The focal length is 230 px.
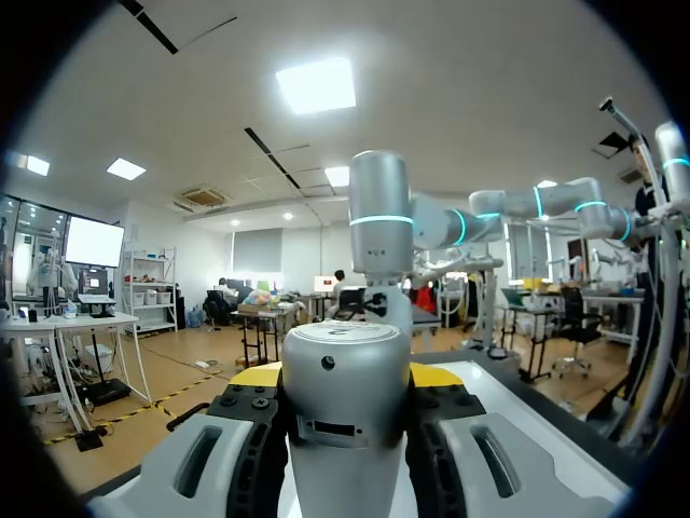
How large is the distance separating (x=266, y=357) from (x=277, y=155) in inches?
100.06

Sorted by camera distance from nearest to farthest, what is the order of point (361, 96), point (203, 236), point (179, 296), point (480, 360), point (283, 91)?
point (480, 360) < point (283, 91) < point (361, 96) < point (179, 296) < point (203, 236)

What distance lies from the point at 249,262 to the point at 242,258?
0.807 ft

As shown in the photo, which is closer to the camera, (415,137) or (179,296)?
(415,137)

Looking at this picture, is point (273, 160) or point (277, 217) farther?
point (277, 217)

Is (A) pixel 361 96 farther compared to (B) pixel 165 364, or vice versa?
(B) pixel 165 364

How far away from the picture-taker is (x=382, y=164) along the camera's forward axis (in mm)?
312

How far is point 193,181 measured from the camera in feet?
9.173

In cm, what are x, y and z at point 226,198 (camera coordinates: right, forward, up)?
(-230.8, 369.3, 129.4)

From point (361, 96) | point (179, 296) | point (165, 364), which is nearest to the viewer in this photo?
point (361, 96)

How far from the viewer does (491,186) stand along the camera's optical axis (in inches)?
131.55

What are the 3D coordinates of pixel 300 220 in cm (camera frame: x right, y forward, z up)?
(-111.9, 495.7, 104.0)

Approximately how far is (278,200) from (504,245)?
4974mm

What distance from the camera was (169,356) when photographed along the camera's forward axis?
86.43 inches

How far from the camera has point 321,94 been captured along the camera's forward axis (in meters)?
1.511

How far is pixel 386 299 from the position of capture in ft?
1.030

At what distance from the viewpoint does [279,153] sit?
254.3 cm

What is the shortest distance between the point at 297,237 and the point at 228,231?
2001 millimetres

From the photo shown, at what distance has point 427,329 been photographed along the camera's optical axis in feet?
4.981

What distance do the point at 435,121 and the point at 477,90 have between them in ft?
2.125

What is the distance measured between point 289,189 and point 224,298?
9.907 feet

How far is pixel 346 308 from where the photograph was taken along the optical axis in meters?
0.348

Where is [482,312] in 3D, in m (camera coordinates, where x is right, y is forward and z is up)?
(1.333, 1.999, -0.456)
